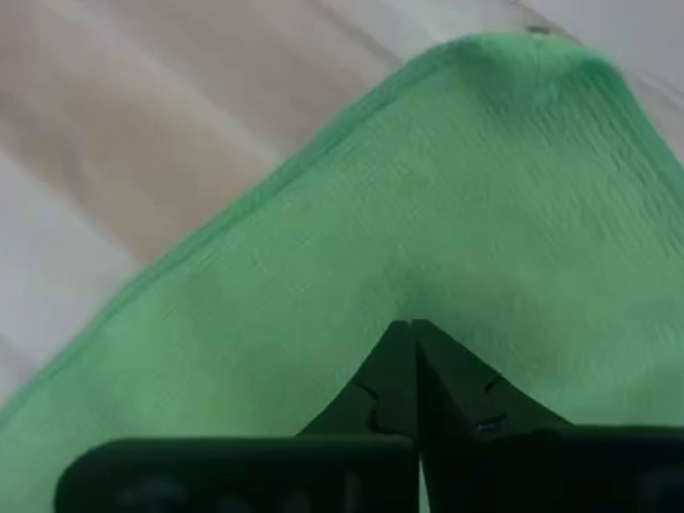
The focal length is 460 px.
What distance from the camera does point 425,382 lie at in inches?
3.18

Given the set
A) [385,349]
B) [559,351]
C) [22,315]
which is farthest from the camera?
[22,315]

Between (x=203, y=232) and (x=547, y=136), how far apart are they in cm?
8.9

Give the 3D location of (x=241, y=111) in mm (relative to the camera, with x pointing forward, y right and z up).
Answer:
(119, -25, 37)

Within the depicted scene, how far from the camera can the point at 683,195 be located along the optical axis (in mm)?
104

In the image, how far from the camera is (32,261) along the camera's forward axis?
130 millimetres

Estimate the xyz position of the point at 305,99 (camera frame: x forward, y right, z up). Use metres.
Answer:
(0.116, -0.009, 0.039)

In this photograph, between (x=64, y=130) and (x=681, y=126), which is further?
(x=64, y=130)

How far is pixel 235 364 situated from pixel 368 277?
0.041 m

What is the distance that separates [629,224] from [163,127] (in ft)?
0.390

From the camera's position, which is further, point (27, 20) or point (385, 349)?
point (27, 20)

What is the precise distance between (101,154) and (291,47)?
5.7cm

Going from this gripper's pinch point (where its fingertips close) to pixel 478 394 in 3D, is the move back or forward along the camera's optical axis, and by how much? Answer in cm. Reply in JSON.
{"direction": "back", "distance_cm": 4.1}

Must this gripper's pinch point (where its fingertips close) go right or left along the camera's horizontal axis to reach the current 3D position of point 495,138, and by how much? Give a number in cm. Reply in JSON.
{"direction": "right", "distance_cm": 2.2}

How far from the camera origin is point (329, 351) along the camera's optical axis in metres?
0.118

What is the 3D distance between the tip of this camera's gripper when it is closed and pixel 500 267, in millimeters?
29

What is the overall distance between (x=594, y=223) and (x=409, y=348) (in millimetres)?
58

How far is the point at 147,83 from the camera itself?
0.122 metres

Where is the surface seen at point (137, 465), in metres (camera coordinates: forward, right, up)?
(0.036, -0.016, -0.016)

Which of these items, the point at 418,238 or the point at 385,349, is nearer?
the point at 385,349

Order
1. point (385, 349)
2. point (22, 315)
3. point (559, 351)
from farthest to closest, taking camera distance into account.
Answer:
point (22, 315), point (559, 351), point (385, 349)

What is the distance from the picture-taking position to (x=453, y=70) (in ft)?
0.361

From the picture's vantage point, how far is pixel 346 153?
0.375ft

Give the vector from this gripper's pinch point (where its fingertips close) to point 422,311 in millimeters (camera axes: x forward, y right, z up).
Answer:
(6, 5, 5)

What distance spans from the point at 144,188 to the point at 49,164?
28mm

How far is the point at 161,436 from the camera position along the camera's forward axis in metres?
0.126

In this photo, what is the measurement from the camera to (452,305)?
0.114 metres
